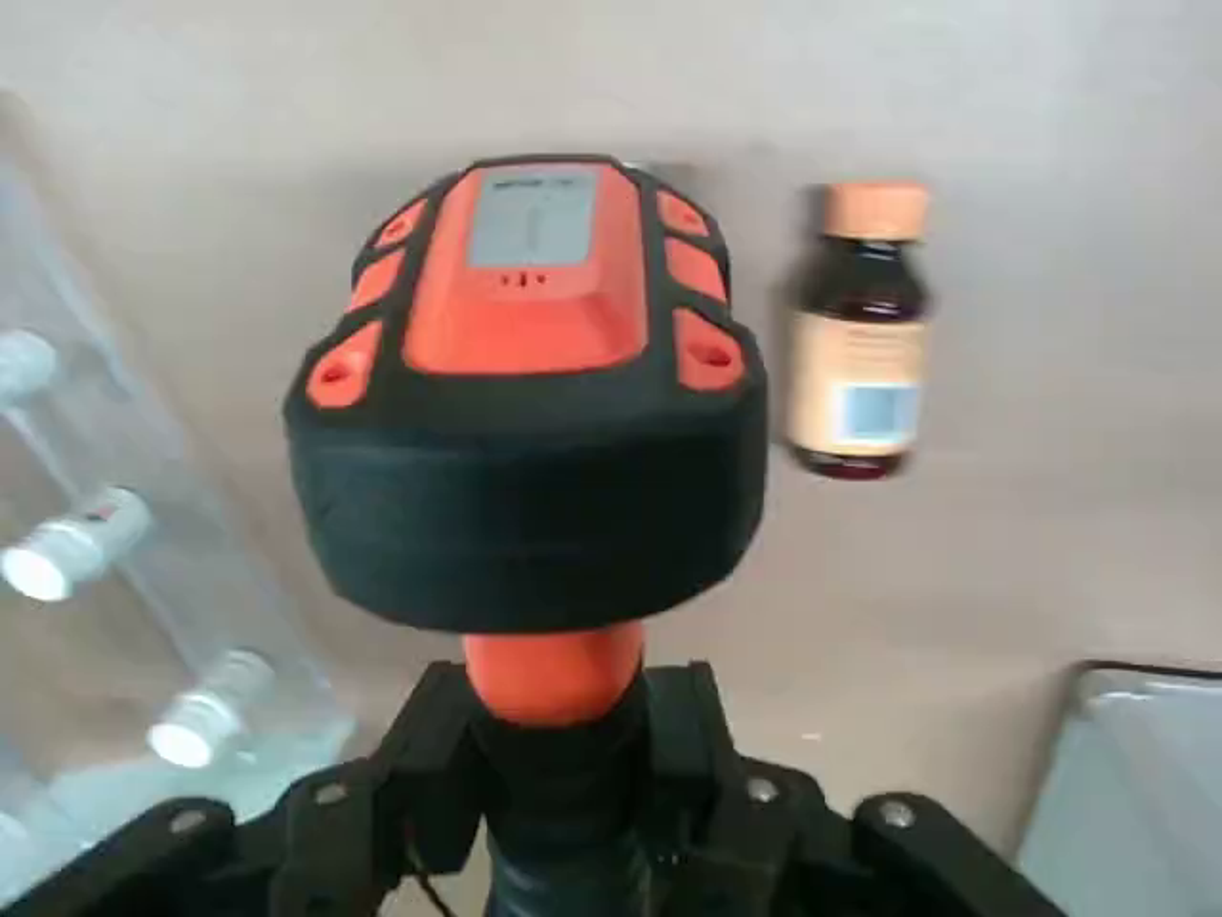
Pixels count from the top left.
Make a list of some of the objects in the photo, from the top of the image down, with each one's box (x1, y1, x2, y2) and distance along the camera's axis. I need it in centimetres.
- brown glass bottle: [789, 183, 928, 480]; 24.4 cm
- white capped vial: [0, 329, 59, 411]; 33.1 cm
- white capped vial: [0, 487, 153, 602]; 32.9 cm
- white capped vial: [147, 650, 275, 770]; 37.4 cm

